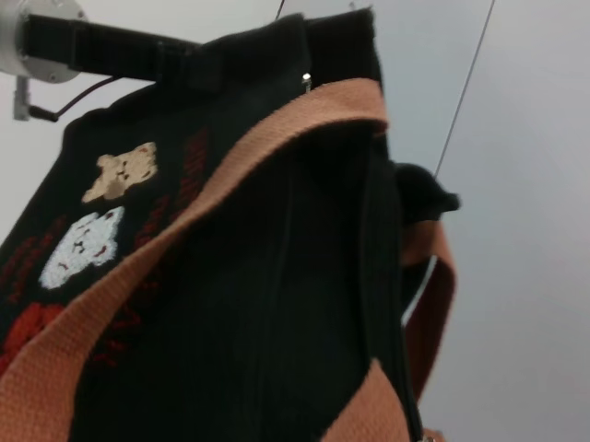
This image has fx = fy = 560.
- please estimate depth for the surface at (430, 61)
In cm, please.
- That's 77.7cm.
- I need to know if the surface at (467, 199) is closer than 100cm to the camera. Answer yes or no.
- yes
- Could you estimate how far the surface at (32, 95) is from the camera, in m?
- 0.758m.
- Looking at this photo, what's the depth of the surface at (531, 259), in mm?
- Somewhere near 622mm.
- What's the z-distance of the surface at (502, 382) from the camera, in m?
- Looks like 0.606m.
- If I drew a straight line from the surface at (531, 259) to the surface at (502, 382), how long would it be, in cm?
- Close to 13.8cm.
